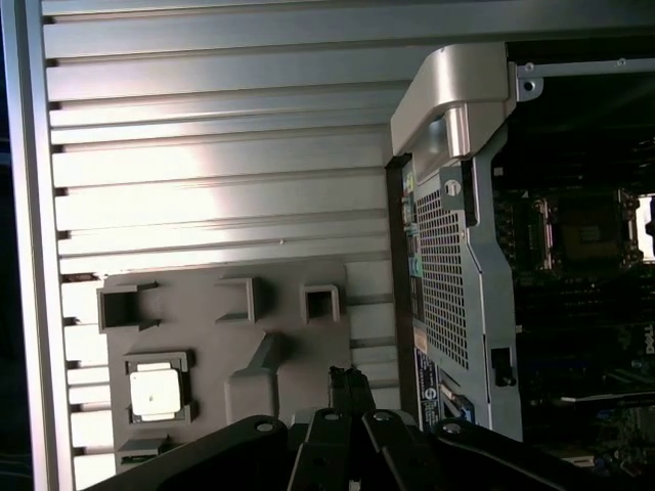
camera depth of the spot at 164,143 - 37.2 cm
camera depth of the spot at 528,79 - 21.1 cm
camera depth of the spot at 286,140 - 37.4 cm
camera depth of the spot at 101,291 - 32.5 cm
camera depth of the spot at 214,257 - 37.3 cm
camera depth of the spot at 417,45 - 37.5 cm
